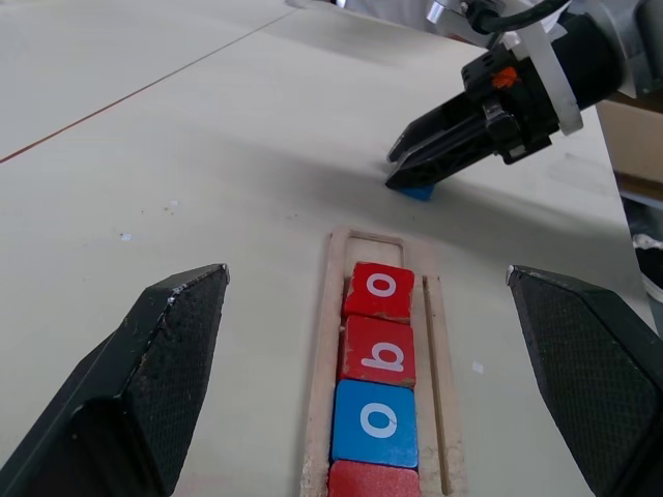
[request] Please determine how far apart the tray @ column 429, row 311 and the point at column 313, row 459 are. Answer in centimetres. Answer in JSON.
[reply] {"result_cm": 9.4}
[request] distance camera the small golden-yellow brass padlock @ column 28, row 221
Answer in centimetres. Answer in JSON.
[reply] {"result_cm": null}
